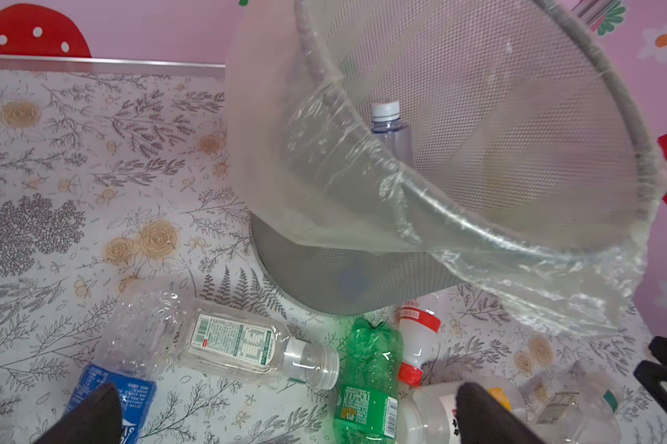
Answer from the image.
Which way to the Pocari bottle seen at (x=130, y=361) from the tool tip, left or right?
left
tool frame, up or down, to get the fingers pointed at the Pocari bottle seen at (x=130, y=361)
Go down.
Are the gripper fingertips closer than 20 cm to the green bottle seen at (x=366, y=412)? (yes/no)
No
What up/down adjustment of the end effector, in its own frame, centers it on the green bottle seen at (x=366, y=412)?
You'd move 22.5 cm down.
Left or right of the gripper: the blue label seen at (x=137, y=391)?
Easy: left.
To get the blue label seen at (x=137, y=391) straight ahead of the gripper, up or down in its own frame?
It's down in the gripper's frame.
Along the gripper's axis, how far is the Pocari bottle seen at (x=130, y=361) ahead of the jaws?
14.7 cm along the approach axis.
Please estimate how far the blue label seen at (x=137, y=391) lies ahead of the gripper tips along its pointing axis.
Approx. 13.0 cm.
